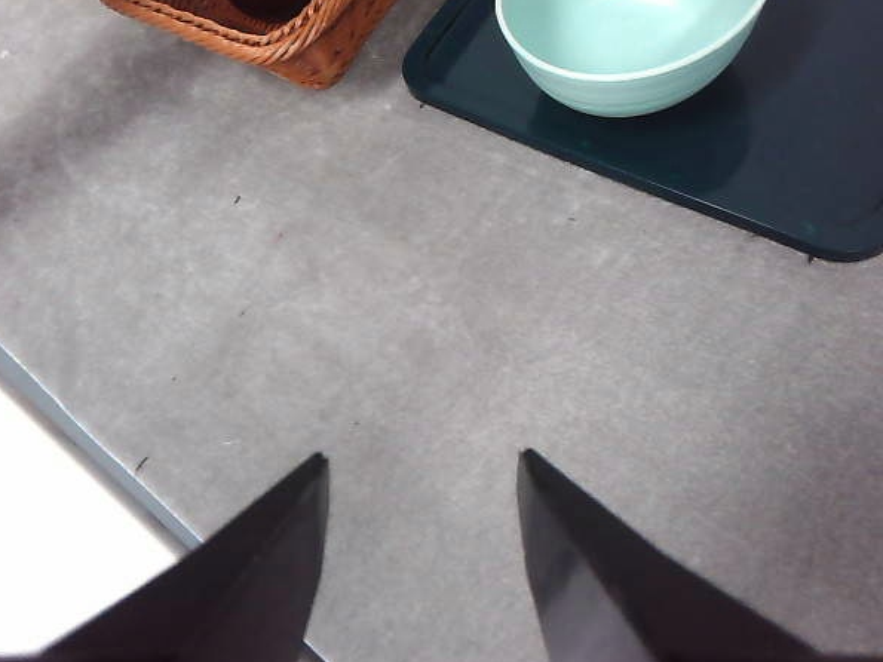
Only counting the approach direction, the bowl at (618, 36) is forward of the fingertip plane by 28.0cm.
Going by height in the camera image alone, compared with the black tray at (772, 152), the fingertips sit lower.
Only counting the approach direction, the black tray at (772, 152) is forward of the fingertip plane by 20.9cm.
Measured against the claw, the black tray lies right.
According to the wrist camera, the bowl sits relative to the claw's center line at 8.0cm up.
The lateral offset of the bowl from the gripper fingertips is 10.4cm to the right.
